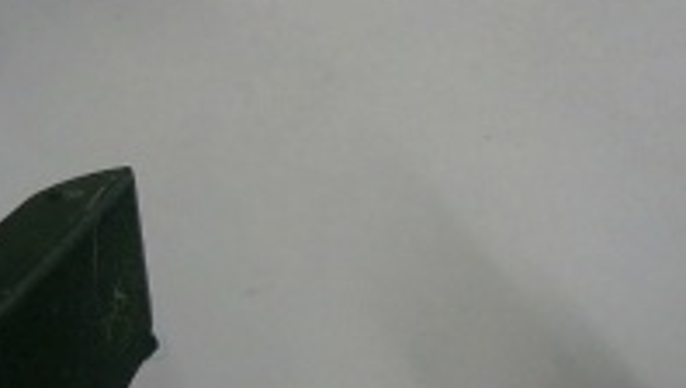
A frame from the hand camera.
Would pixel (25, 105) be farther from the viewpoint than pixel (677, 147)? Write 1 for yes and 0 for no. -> 1
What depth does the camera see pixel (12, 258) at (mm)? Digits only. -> 79
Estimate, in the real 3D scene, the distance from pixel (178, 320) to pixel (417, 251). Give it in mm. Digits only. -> 56
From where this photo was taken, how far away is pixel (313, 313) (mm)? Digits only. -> 160
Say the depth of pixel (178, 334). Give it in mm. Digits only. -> 167
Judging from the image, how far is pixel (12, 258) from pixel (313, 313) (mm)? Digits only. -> 87
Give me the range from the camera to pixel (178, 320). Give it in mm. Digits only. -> 169
